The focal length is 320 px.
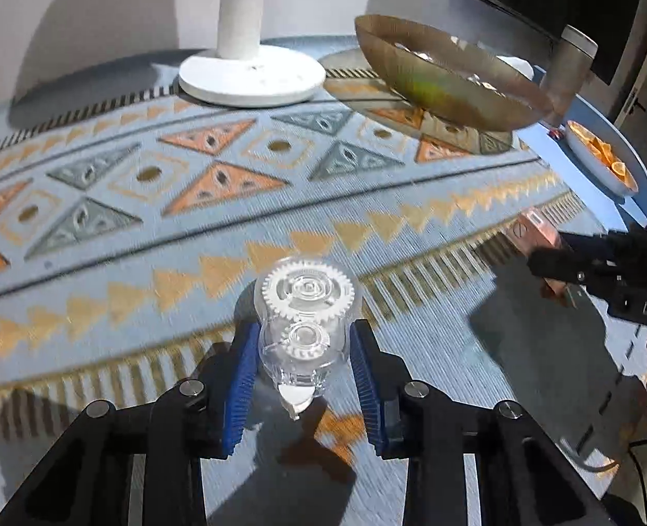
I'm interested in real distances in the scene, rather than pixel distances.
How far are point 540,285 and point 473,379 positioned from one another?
0.105m

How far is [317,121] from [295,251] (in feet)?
0.481

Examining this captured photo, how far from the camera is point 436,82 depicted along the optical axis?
0.243 m

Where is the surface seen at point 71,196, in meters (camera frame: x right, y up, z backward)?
(-0.173, 0.044, -0.166)

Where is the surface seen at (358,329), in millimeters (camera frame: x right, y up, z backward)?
(12, -23, -109)

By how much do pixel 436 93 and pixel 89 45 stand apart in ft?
1.302

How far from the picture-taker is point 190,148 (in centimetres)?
21.2

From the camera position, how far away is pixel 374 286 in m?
0.171

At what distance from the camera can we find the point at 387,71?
0.908 ft

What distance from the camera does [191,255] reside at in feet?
0.527

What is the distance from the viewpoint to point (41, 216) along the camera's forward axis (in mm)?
151

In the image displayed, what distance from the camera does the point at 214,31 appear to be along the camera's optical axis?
12.14 inches

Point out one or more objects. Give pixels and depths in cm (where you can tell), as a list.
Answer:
- blue tablecloth [98,263]: 14.5 cm
- clear correction tape dispenser [304,323]

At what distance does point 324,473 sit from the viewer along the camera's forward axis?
4.41 inches

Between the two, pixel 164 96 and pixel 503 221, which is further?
pixel 164 96

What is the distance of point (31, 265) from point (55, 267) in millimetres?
22

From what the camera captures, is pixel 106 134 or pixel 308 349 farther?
pixel 106 134

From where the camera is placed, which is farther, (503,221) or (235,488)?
(503,221)
